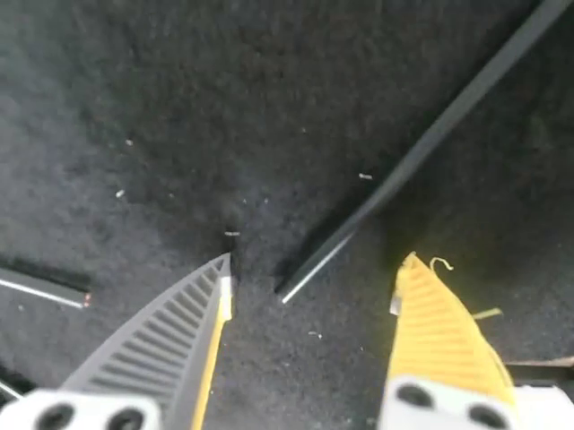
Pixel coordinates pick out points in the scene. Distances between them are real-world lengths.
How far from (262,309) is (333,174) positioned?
5.3 cm

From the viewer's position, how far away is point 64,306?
0.436 feet

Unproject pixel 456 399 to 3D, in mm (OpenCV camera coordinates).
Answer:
(32, 34, 73)

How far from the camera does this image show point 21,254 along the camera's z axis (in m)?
0.12

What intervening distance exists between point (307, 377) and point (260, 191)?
0.08 m

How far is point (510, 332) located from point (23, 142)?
165 millimetres

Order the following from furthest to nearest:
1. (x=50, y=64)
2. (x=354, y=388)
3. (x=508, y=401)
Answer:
1. (x=354, y=388)
2. (x=50, y=64)
3. (x=508, y=401)

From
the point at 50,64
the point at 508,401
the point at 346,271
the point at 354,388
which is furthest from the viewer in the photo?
the point at 354,388

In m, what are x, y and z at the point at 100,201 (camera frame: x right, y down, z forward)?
(-0.050, -0.003, 0.116)

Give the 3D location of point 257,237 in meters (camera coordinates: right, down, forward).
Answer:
(-0.006, 0.008, 0.123)

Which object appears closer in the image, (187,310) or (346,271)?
(187,310)

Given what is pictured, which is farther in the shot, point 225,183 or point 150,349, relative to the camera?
point 225,183

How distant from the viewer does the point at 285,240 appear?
12.4cm

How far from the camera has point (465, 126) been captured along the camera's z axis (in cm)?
11.0

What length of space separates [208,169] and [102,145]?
0.03m

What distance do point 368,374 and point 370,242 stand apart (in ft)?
0.19

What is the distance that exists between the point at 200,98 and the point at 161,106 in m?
0.01

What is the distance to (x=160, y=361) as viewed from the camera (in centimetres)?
8.6

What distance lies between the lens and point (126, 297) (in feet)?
0.43

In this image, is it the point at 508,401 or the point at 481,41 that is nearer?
the point at 508,401

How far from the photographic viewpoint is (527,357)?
15.1 centimetres

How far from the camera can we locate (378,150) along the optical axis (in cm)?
11.2

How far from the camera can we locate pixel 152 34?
0.317 ft
